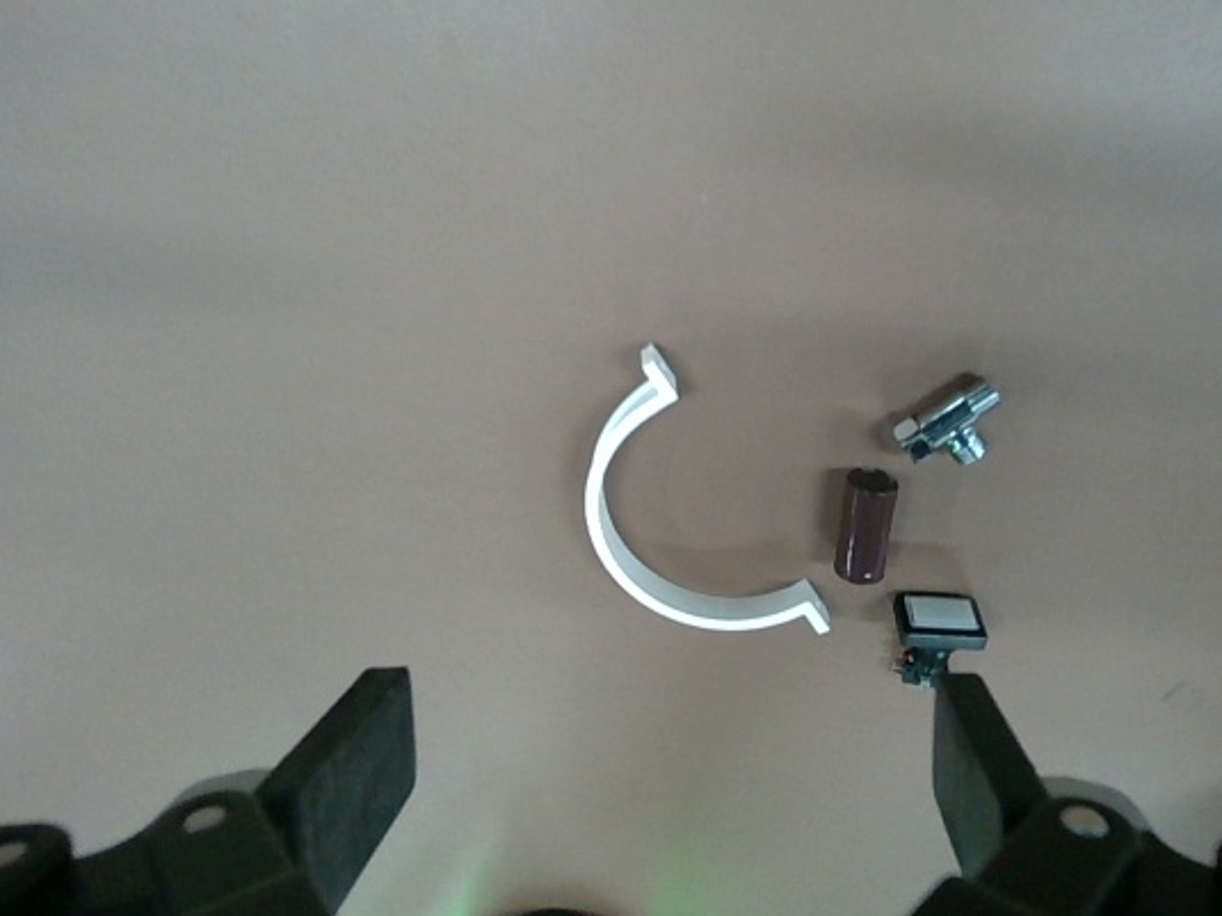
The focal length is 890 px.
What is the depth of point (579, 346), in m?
0.477
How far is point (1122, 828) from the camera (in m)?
0.104
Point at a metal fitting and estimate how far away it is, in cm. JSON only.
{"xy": [942, 428], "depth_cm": 48.2}
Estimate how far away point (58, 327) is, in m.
0.466
